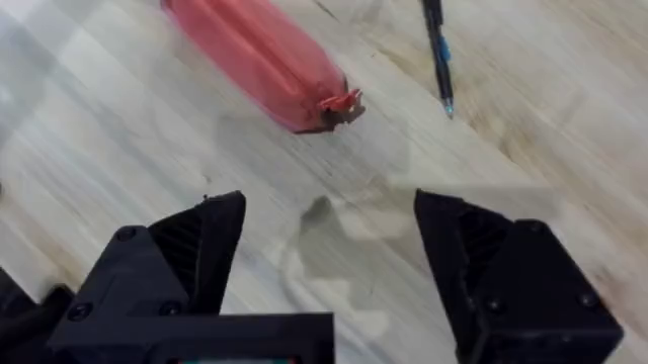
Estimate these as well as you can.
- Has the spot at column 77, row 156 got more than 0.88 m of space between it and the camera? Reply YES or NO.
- NO
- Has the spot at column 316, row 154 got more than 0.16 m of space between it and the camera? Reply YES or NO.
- YES
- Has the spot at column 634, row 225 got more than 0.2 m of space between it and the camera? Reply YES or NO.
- YES
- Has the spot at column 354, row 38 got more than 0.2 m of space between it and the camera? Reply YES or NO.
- YES
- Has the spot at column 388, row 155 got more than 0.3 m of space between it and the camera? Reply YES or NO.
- YES
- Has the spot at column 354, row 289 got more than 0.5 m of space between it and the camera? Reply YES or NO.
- NO
